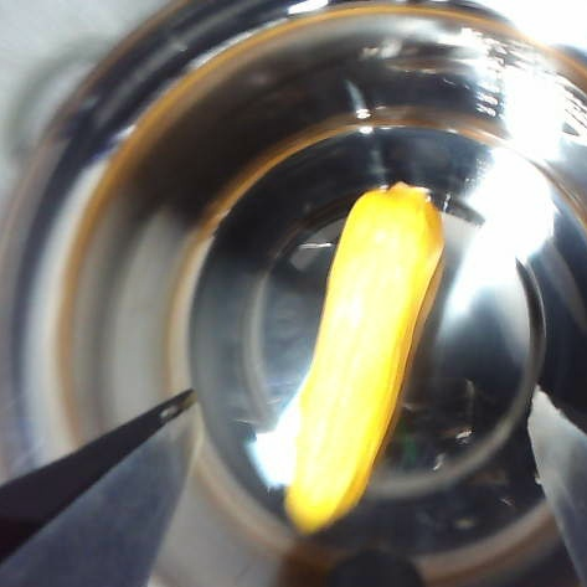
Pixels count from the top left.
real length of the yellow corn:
133 millimetres
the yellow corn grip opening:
34 millimetres
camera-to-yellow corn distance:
198 millimetres
